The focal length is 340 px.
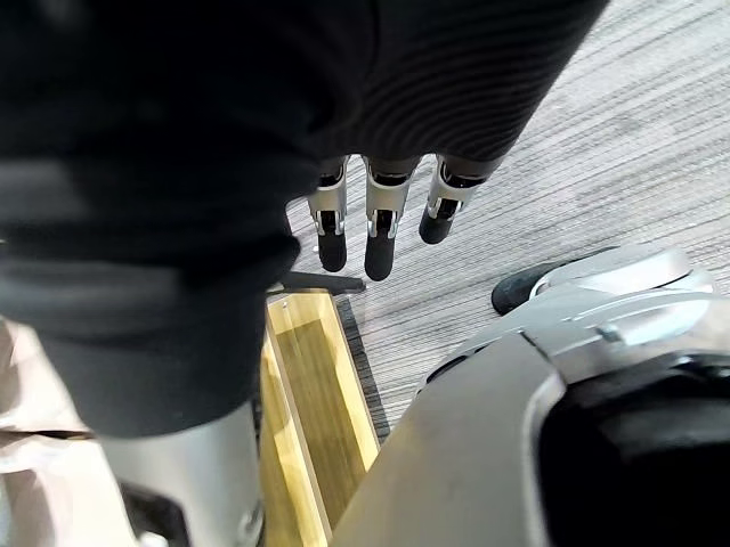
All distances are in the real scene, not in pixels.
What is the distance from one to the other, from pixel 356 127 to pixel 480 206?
48.1 centimetres

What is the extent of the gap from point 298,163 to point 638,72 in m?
0.582

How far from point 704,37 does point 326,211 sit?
57.4cm

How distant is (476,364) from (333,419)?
1.412ft

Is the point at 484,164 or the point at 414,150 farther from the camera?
the point at 484,164

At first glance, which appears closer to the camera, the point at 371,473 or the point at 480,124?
the point at 480,124

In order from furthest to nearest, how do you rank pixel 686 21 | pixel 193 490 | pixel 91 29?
1. pixel 686 21
2. pixel 193 490
3. pixel 91 29

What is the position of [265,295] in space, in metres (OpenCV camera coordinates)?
(-0.016, 0.001, 0.061)

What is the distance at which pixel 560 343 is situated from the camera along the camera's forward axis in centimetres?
11.1

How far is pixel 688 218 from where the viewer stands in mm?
408

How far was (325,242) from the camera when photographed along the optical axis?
172 millimetres

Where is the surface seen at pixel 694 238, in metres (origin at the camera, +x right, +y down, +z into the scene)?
(0.410, -0.063, 0.406)

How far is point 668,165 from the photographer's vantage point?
1.359ft

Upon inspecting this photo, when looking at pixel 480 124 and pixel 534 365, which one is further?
pixel 534 365

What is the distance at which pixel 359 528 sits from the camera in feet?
0.264

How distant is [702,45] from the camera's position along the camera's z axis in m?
0.395

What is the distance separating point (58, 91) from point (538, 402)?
10.0 cm

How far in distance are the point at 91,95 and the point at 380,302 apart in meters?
0.549

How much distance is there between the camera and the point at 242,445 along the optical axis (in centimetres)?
6.6

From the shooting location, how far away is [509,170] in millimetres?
489

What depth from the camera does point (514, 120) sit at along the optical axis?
0.078m

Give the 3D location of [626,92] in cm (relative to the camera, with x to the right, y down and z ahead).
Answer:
(34.8, -25.3, 43.0)

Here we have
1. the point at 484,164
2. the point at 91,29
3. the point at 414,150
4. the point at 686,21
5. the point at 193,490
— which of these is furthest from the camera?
the point at 686,21
